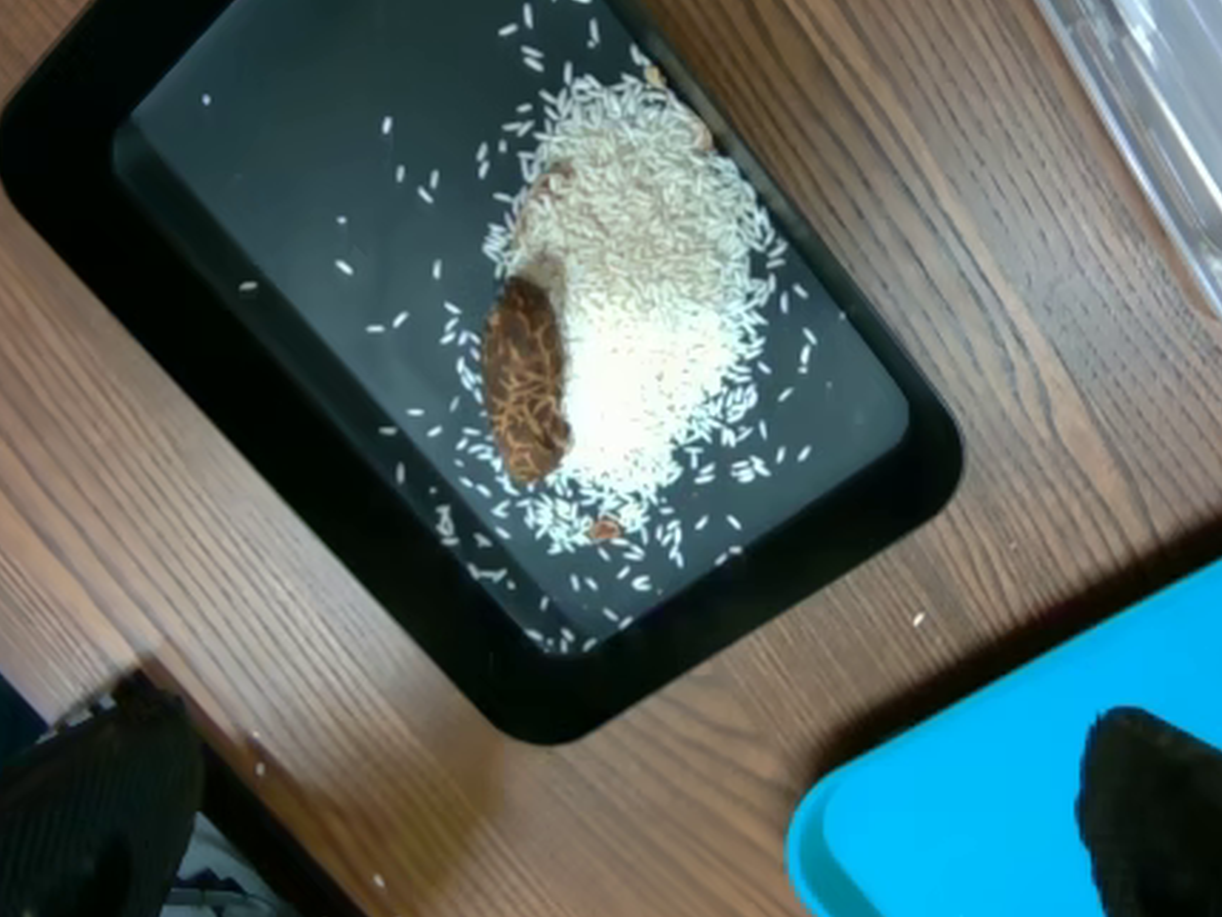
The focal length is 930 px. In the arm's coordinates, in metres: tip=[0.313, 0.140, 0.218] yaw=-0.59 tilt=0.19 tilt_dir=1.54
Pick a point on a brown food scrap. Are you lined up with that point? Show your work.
Brown food scrap: at (522, 340)
Where the gripper would land: (710, 327)
Offset right in the image ≈ -0.057 m
Offset up in the image ≈ -0.002 m
Image right, in the arm's axes = (cos(yaw), sin(yaw)) = (cos(-0.59), sin(-0.59)) = (0.831, -0.556)
Image up, in the arm's axes = (-sin(yaw), cos(yaw)) = (0.556, 0.831)
Move = offset right · image right + offset up · image up = -0.057 · (0.831, -0.556) + (-0.002) · (0.556, 0.831) = (-0.048, 0.030) m
New position = tip + move = (0.313, 0.140) + (-0.048, 0.030) = (0.265, 0.170) m
Length of the move = √((-0.048)² + 0.030²) = 0.057 m
Lined up (within 0.02 m)? 0.057 ≥ 0.02, so no
